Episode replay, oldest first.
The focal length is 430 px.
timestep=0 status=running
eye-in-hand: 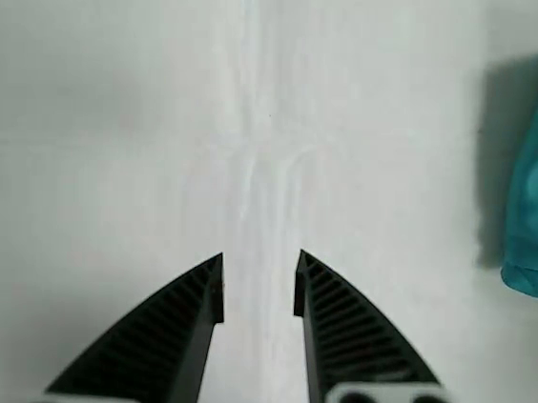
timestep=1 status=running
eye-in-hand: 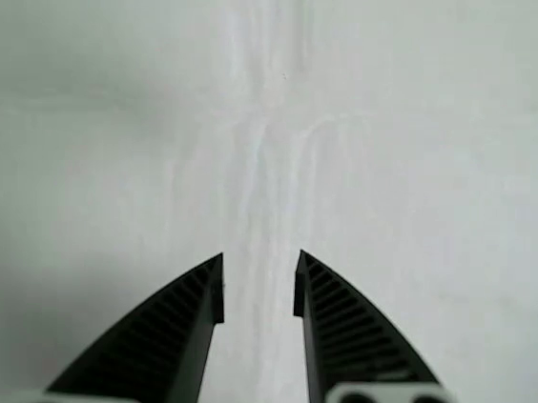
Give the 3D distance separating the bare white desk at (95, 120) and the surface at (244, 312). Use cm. 11.9 cm
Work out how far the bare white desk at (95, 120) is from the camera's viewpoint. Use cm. 19.8 cm
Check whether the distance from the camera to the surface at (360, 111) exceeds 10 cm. yep
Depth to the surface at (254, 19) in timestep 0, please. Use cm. 22.2 cm
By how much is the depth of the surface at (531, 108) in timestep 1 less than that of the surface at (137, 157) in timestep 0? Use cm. 4.6 cm
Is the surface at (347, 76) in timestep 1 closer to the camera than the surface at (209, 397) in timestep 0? yep
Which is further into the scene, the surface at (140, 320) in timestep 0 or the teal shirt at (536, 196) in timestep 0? the teal shirt at (536, 196) in timestep 0
